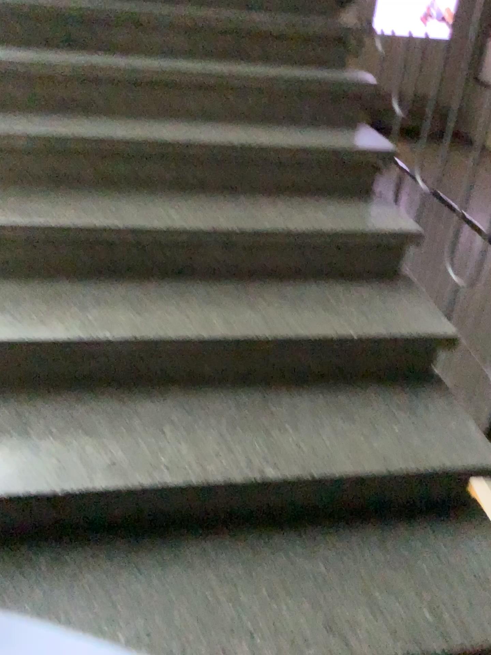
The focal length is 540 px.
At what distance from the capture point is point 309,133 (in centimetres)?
182

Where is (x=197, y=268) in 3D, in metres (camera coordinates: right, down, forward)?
(-0.13, -0.15, 1.52)

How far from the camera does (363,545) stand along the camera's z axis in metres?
1.17

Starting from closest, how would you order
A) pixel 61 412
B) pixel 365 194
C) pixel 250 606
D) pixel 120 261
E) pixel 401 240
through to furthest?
pixel 250 606 < pixel 61 412 < pixel 120 261 < pixel 401 240 < pixel 365 194

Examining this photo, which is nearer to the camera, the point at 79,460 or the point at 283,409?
the point at 79,460

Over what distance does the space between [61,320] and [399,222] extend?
3.23 ft

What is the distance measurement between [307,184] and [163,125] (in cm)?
50

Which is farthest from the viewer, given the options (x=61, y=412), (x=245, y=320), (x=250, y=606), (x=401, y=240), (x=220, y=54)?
(x=220, y=54)

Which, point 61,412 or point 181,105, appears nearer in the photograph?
point 61,412

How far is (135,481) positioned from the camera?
113cm

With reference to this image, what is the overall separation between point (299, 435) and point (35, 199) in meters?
1.00

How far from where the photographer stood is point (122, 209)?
1503mm

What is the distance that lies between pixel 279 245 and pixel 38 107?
0.94 metres

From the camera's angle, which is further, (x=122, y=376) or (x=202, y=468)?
(x=122, y=376)

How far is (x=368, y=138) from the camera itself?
1.83 metres

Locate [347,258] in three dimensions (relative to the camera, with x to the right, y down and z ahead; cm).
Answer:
(30, -18, 159)

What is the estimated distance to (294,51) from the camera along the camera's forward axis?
2.07 metres

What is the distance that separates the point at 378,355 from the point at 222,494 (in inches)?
21.8

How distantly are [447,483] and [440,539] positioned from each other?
124 millimetres

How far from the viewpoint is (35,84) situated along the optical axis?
1811 mm

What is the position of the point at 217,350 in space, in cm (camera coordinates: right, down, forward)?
(-7, 8, 135)

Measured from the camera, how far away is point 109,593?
105cm

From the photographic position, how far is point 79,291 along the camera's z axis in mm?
1418
